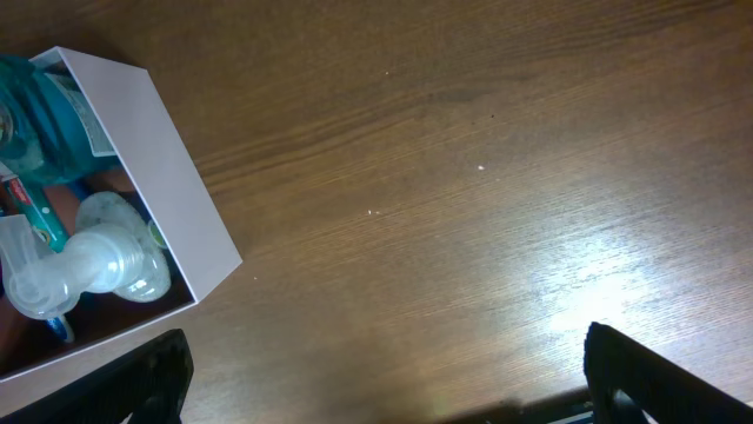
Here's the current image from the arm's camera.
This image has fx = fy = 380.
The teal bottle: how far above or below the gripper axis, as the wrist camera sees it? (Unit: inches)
0.4 up
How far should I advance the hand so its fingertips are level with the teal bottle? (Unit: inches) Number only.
5.9
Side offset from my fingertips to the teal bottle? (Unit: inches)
7.5 left
